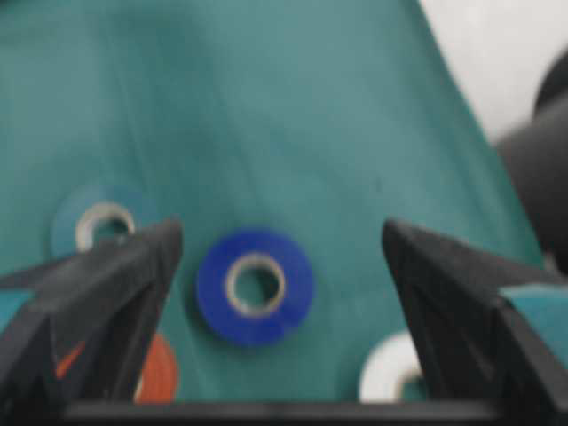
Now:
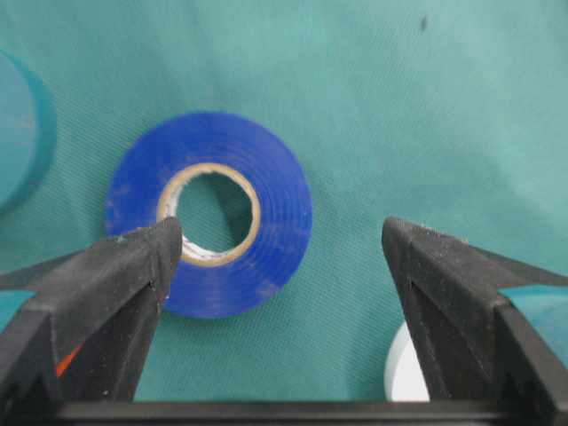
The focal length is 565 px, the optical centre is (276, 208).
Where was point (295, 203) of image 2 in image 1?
[306, 279]
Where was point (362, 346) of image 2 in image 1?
[344, 371]
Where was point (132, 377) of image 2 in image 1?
on the gripper
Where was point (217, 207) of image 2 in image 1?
[260, 284]
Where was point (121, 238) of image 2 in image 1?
on the gripper
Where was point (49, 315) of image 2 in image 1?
on the gripper
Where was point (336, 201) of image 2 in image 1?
[329, 283]
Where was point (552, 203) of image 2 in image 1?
hidden
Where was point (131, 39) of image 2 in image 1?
[216, 189]
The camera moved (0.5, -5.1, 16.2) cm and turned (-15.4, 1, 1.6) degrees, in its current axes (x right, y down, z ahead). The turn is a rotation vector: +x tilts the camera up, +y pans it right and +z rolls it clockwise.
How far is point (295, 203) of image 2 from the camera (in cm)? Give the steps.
Match in image 1: (306, 279)
Lens distortion: small
With the camera's turn undone = (306, 279) rotated by (15.4, -1, -1.6) degrees = (296, 125)
Disparity in y = 125 − 203 = -78 px
Pixels from centre = 125 − 208 = -83 px
Depth = (focal length × move down − pixels from centre × move ahead) / disparity = (565 × (-5.1) − (-83) × 16.2) / (-78) = (-2881.5 − (-1344.6)) / (-78) = -1536.9 / (-78) = 19.7 cm
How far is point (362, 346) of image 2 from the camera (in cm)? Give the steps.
Match in image 1: (344, 371)
Lens distortion: small
With the camera's turn undone = (344, 371) rotated by (15.4, -1, -1.6) degrees = (334, 213)
Disparity in y = 213 − 346 = -133 px
Pixels from centre = 213 − 208 = 5 px
Depth = (focal length × move down − pixels from centre × move ahead) / disparity = (565 × (-5.1) − 5 × 16.2) / (-133) = (-2881.5 − 81) / (-133) = -2962.5 / (-133) = 22.3 cm
